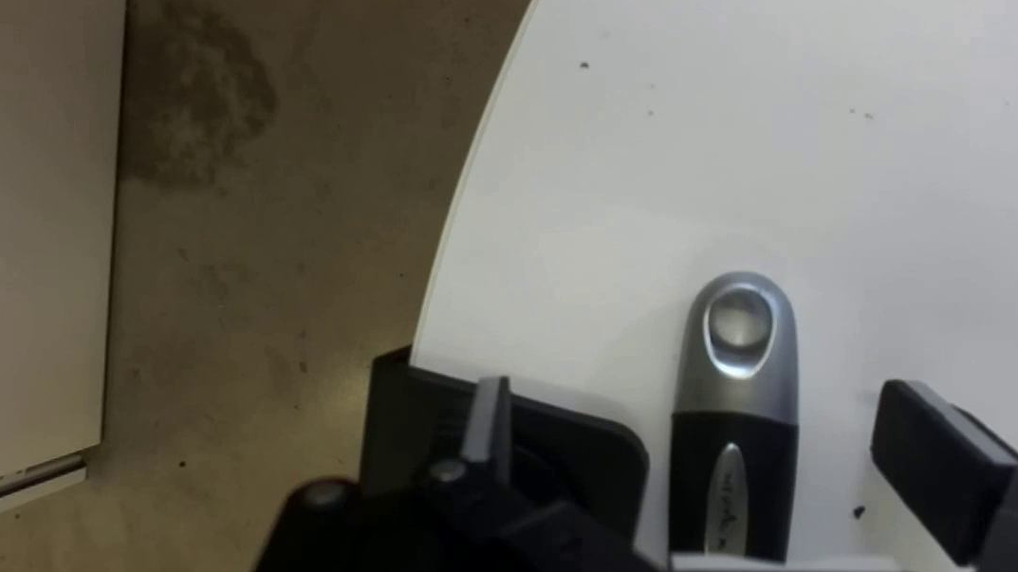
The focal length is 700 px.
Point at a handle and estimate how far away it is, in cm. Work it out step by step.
Pixel: (734, 430)
Endpoints: (672, 413), (798, 418)
Span in pixels = √((798 − 672)² + (418 − 413)²) = 126 px
True span ≈ 2.9 cm
Depth = focal length × true span ÷ span in pixels = 700 × 2.9 ÷ 126 = 16.1 cm
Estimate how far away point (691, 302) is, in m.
0.177
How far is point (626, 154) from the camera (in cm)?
17.7
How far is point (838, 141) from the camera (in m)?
0.162
